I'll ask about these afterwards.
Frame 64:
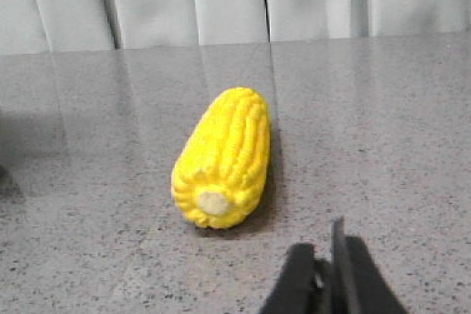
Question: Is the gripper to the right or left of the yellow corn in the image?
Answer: right

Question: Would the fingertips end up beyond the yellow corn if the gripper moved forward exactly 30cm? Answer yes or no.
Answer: Yes.

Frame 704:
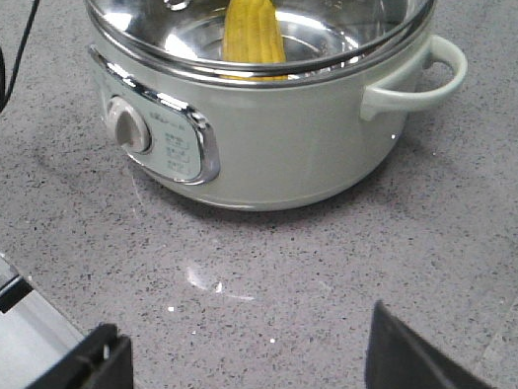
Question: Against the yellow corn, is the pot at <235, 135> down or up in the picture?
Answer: down

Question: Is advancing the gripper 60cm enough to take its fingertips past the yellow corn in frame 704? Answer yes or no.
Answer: Yes.

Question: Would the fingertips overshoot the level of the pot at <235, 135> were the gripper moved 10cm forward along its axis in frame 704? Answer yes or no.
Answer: No.

